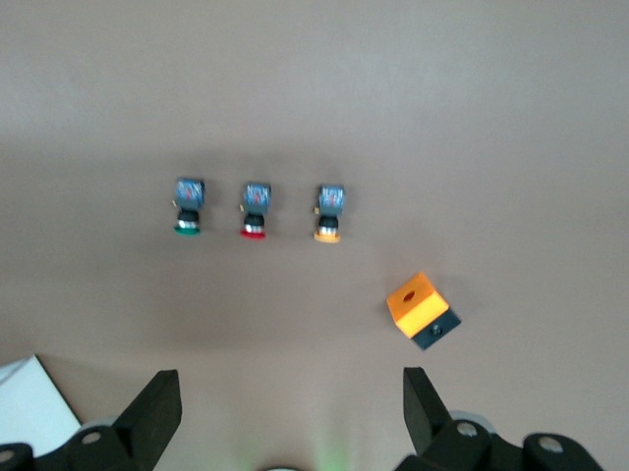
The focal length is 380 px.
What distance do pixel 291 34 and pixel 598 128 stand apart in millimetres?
439

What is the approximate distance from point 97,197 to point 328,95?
363 mm

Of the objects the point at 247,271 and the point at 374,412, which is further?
the point at 374,412

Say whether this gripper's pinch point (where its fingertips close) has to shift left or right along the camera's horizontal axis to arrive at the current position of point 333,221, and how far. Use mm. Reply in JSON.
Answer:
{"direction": "right", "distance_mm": 35}

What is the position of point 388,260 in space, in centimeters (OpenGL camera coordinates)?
(11.0, -3.6, -58.5)

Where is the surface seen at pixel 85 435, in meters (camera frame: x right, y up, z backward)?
(-0.063, -0.055, -0.103)

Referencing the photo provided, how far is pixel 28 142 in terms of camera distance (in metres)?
0.53

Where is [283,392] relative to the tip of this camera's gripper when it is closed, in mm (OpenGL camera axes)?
(-48, -212, -499)

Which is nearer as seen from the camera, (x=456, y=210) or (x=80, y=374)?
(x=456, y=210)

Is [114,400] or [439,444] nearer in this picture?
[439,444]

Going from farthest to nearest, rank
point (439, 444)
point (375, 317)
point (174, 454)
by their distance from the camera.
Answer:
point (174, 454), point (375, 317), point (439, 444)

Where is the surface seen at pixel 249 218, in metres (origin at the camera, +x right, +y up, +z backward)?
(-0.096, 0.027, -0.540)

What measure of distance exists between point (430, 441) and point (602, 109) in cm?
58.7

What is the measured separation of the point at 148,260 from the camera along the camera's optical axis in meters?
0.58

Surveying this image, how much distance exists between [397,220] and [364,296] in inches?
5.28

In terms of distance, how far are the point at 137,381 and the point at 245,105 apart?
497mm

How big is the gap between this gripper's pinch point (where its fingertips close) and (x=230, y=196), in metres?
0.42

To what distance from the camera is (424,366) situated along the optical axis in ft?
2.13

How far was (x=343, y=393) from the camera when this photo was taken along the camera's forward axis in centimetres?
66.6

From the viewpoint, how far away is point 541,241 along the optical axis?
577mm

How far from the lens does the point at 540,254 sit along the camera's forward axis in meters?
0.58

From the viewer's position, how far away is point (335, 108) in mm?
514

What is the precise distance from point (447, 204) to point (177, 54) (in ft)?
1.39

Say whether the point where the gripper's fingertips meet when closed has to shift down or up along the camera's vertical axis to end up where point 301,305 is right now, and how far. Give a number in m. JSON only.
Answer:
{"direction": "down", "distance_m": 0.050}

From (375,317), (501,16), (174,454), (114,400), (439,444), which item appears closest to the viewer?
(439,444)

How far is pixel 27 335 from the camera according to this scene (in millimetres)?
618

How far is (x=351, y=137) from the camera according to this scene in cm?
52.7
